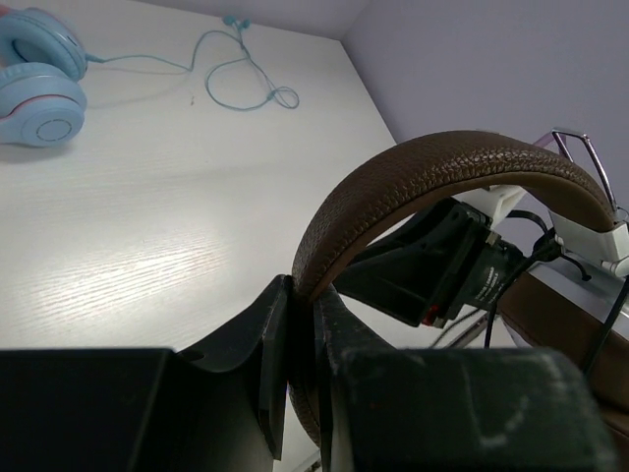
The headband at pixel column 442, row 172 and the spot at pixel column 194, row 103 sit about 0.540m from each other.
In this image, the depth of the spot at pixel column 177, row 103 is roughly 0.547m.
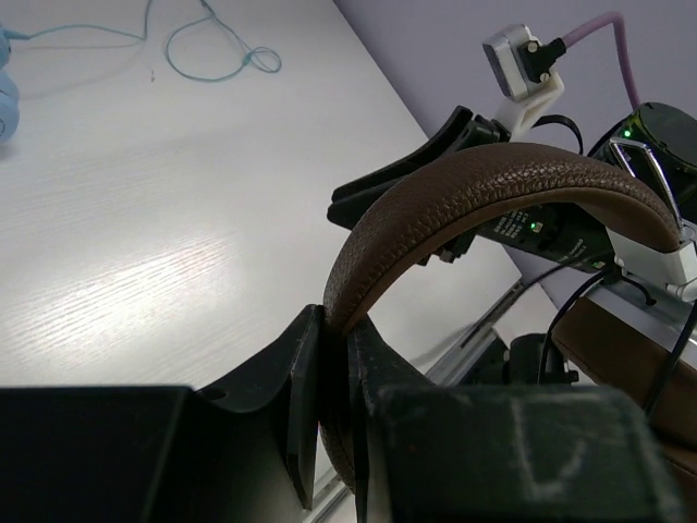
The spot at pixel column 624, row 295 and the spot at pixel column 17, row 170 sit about 0.494m from each other.
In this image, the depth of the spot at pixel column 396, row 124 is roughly 0.773m.
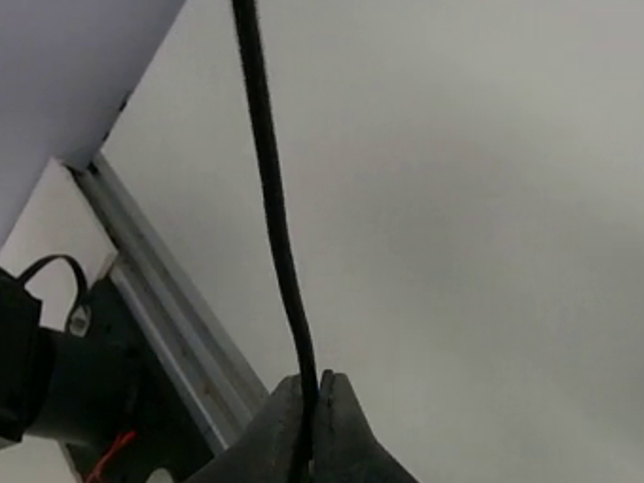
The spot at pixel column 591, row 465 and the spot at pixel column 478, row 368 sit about 0.059m from each other.
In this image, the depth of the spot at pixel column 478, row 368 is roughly 0.287m.
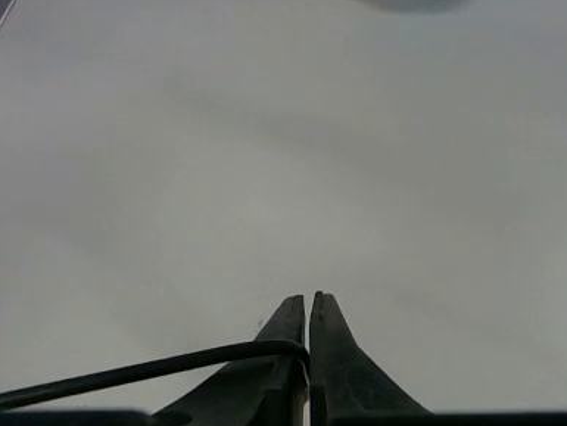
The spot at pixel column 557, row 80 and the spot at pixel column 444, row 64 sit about 0.071m from each other.
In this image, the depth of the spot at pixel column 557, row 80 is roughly 0.332m.
